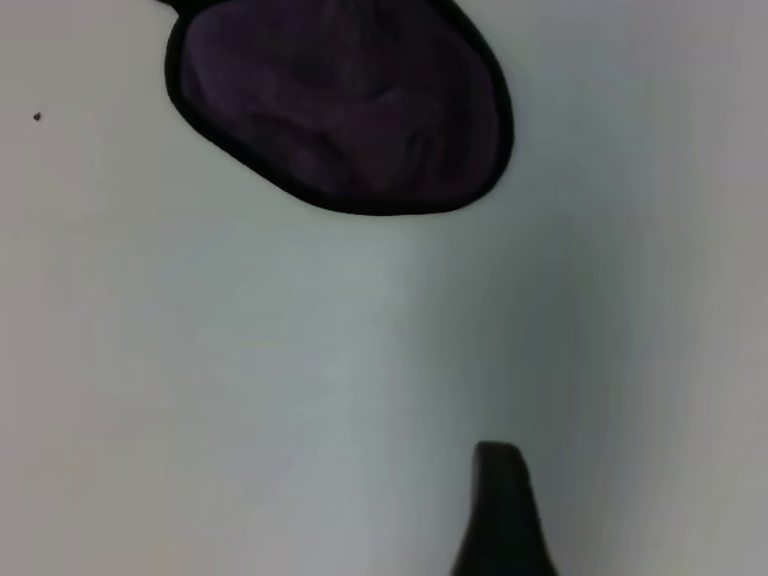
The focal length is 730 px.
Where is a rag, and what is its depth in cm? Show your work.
Pixel: (341, 108)
Edge pixels: (177, 108), (510, 108)
Apparent size = 510 − 177 = 333 px
Real size ≈ 16.1 cm
Distance from the camera = focal length × real size ÷ apparent size = 730 × 16.1 ÷ 333 = 35.3 cm
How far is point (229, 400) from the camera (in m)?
0.359
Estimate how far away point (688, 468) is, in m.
0.354
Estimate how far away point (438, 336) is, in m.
0.357
